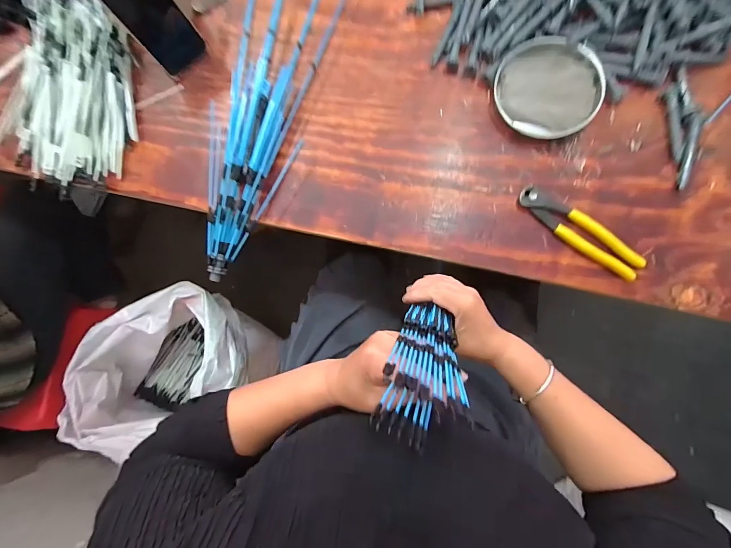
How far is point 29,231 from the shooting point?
644 millimetres

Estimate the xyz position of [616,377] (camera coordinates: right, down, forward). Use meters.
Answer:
(0.781, 0.321, 1.034)

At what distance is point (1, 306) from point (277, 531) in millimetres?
784

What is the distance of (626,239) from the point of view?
422mm

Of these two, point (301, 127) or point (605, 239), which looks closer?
point (605, 239)

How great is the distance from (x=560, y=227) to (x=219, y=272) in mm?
449

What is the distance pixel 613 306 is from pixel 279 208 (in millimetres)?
1045

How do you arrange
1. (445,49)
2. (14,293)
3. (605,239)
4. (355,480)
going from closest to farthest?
(355,480) < (605,239) < (445,49) < (14,293)

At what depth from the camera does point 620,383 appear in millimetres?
1029

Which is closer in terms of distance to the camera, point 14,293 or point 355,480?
point 355,480

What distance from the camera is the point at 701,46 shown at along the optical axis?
427 mm

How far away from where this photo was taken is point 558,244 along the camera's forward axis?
1.401 ft

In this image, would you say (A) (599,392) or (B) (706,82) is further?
(A) (599,392)

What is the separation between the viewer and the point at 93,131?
1.583 ft

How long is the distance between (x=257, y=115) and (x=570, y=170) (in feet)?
1.39

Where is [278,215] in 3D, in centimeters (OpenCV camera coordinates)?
(-12.3, -8.2, 47.0)

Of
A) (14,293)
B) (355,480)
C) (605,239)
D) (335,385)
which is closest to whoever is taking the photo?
(355,480)

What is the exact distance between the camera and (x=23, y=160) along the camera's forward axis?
0.51 m

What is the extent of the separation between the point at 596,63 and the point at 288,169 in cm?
42.6

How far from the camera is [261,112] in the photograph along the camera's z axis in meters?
0.45

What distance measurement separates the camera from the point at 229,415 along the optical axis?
316 mm

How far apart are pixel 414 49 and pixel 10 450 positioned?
150.2cm

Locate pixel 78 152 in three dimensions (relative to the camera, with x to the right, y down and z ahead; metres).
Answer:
(-0.412, -0.174, 0.478)
